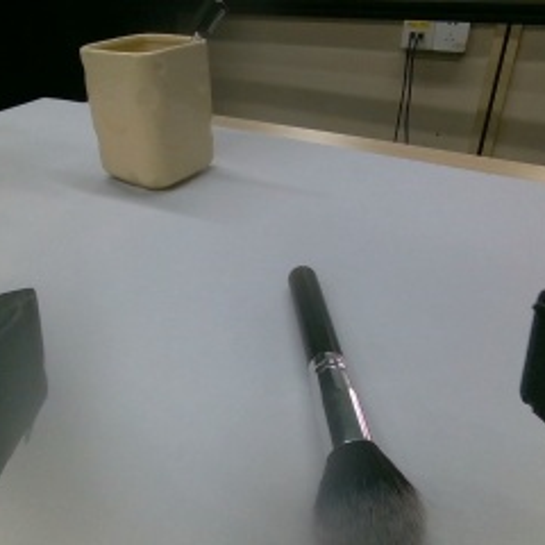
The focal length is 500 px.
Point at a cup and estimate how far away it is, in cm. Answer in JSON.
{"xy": [146, 69], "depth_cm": 35.4}
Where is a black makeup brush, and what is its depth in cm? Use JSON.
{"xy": [366, 502], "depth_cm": 15.0}
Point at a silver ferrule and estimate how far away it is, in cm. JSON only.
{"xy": [337, 391], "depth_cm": 19.9}
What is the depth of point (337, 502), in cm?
15.5
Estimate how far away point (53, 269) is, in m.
0.32
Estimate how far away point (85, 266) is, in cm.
31.8
